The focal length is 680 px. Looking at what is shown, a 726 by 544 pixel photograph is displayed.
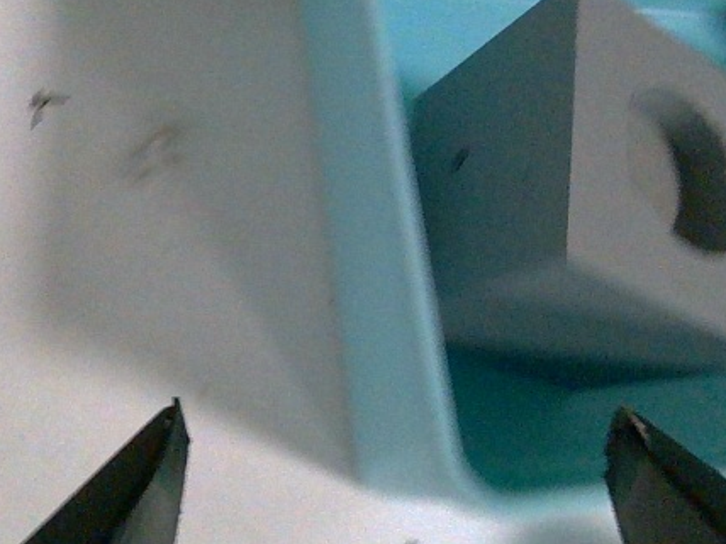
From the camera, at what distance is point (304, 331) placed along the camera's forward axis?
0.813ft

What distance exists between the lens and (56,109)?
257mm

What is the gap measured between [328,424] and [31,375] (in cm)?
10.1

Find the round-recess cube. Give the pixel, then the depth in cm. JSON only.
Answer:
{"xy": [594, 194], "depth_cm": 18.5}

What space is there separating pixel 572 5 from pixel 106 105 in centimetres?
17.5

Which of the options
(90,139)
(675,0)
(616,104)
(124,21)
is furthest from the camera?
(675,0)

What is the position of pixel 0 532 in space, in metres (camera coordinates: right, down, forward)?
(-0.110, 0.079, 0.198)

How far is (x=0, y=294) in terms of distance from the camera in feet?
0.738

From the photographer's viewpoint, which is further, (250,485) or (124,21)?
(124,21)

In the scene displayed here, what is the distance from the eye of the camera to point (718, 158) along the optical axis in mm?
212

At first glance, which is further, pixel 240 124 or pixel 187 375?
pixel 240 124

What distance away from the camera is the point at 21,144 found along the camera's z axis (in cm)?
24.7

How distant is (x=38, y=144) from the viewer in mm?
249

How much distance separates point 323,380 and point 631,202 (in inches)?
4.62

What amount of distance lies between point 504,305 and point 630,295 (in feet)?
0.121

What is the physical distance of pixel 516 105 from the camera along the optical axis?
20.8cm

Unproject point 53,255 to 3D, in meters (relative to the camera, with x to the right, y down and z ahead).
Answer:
(-0.110, -0.006, 0.235)

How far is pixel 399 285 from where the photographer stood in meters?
0.163
